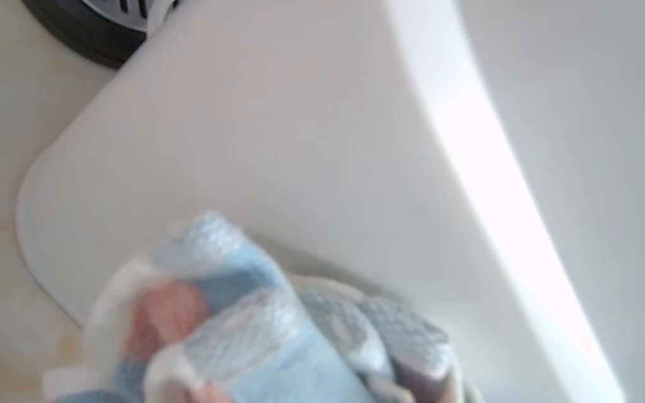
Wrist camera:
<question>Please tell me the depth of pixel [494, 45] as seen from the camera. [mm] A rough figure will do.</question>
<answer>53</answer>
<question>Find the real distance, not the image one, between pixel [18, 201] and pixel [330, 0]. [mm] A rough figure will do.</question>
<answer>170</answer>
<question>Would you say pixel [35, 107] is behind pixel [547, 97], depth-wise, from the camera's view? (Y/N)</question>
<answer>Y</answer>
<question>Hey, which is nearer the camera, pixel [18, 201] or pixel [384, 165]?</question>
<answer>pixel [384, 165]</answer>
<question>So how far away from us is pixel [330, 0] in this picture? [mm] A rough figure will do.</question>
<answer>58</answer>
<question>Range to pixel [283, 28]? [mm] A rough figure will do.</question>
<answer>64</answer>
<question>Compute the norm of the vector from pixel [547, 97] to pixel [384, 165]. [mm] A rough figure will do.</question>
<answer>22</answer>
